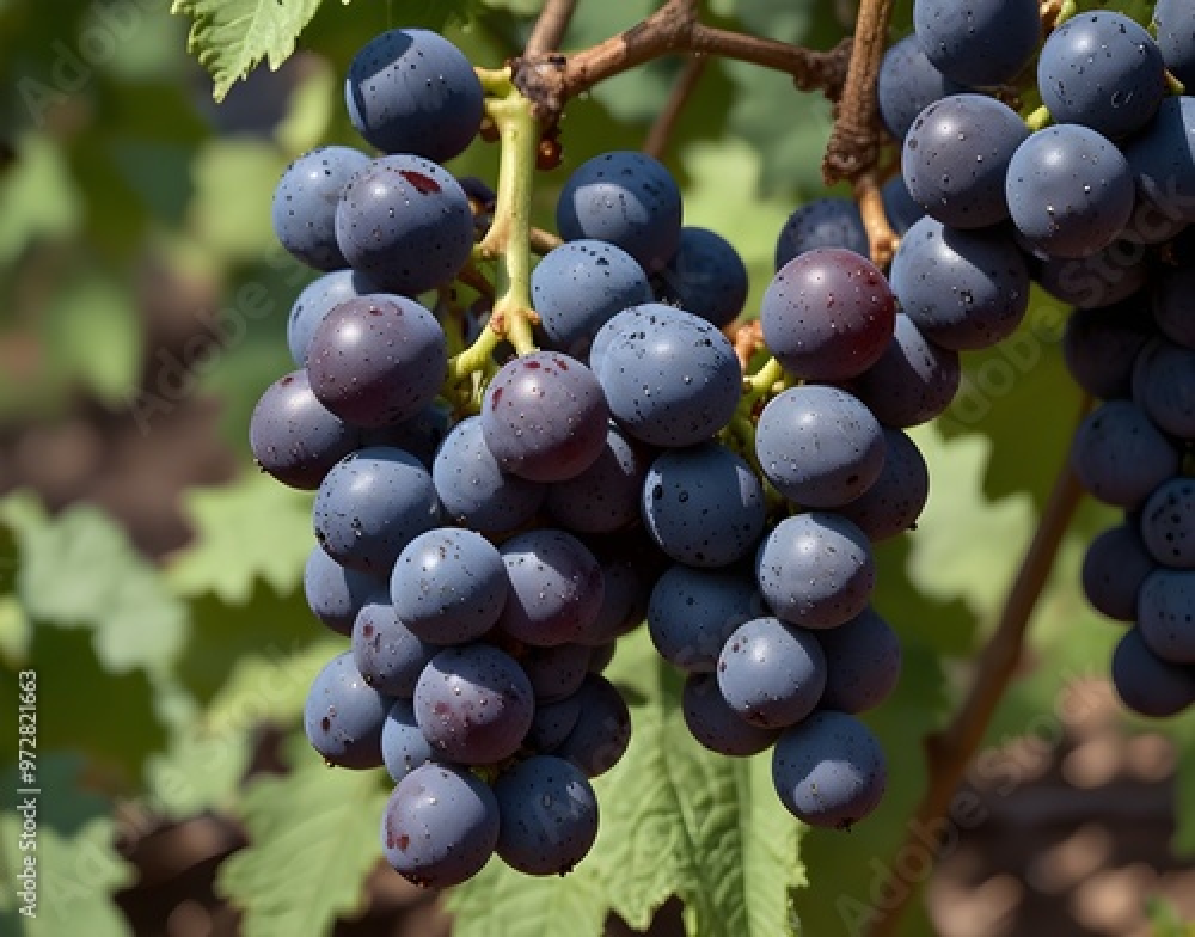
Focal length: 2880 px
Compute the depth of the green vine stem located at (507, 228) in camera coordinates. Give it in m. 0.402 m.
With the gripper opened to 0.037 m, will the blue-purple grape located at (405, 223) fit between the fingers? Yes.
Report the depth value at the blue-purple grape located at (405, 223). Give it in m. 0.385 m.
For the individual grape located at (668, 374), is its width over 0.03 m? No.
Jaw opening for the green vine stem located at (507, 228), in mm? 6 mm.
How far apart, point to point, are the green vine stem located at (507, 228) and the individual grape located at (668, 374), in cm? 4.1 cm.
